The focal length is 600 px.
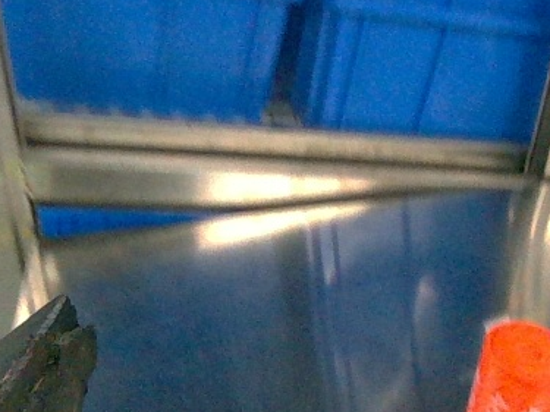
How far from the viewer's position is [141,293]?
487 millimetres

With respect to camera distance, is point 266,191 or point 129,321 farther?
point 266,191

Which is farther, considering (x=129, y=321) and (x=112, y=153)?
(x=112, y=153)

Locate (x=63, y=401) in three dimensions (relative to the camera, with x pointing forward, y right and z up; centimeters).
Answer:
(9.0, -3.2, -2.9)

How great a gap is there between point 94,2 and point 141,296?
0.319m

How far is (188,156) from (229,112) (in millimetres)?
114

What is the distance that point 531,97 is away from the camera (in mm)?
718

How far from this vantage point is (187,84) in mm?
669

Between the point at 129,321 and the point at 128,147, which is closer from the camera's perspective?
the point at 129,321

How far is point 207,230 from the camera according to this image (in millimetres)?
574

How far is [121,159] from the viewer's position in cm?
56.6

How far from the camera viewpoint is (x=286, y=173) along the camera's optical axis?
612mm

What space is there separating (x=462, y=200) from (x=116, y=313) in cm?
38.4

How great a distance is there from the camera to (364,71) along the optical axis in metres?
0.657

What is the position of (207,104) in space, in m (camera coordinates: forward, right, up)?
(0.687, -0.079, 0.118)

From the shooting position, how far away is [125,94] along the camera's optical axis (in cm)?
65.9

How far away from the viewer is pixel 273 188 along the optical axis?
2.015ft

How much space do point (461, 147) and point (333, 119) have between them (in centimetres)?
15.7

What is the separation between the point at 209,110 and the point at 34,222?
0.769 ft

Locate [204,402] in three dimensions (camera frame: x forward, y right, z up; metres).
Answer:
(0.388, -0.046, -0.128)

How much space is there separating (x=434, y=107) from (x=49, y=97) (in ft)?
1.441
